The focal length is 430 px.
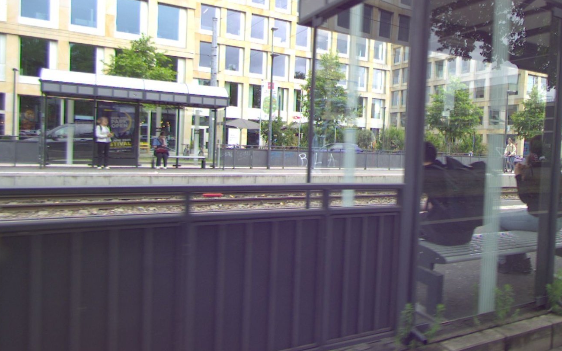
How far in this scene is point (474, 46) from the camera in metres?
4.81

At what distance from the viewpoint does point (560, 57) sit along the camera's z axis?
2.89 m

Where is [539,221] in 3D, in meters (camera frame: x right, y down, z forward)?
(2.00, 0.35, 3.08)

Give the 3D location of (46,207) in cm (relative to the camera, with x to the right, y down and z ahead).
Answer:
(-465, 60, 928)

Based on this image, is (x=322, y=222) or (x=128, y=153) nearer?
(x=322, y=222)

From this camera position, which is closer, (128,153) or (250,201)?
(250,201)

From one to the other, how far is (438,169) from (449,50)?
7.43 feet

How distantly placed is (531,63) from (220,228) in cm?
466

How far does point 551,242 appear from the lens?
3.29 m

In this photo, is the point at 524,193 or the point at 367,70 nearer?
the point at 524,193

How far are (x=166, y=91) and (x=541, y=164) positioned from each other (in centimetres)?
1322

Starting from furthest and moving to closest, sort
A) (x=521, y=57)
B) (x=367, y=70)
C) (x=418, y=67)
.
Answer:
1. (x=367, y=70)
2. (x=521, y=57)
3. (x=418, y=67)

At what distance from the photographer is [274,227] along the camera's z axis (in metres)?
5.48

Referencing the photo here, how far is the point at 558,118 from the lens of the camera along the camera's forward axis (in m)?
2.93

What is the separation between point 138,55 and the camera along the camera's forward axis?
27.4 meters

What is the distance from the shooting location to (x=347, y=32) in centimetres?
311

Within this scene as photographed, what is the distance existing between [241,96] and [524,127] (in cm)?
3072

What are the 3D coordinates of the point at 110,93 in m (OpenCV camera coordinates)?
(-5.26, -2.49, 14.04)

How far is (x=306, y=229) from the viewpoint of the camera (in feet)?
17.9

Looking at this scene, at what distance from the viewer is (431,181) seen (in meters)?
3.12

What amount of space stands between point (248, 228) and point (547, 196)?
11.4ft

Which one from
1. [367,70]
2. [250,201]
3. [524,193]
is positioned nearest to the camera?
[524,193]

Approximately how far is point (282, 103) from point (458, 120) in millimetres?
20955
